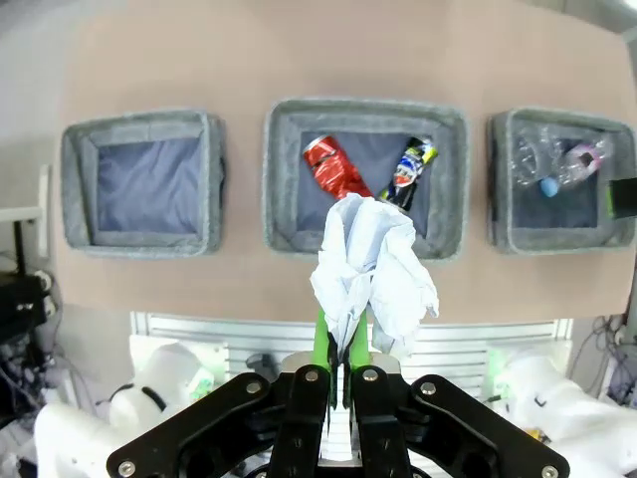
How much is the distance from the paper seen at (373, 263) to point (90, 172)? Give it in cm. Return JSON. -> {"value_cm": 63.1}
How much is the distance from point (559, 76) to point (448, 400)? Give it in cm. Return JSON. -> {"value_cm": 67.8}
How much is the distance from point (45, 53) to point (497, 341)? Give it in cm. Return JSON. -> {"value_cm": 247.2}
How much is the distance from point (286, 347) to point (64, 442)? Give it in cm. Return JSON. -> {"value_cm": 49.1}
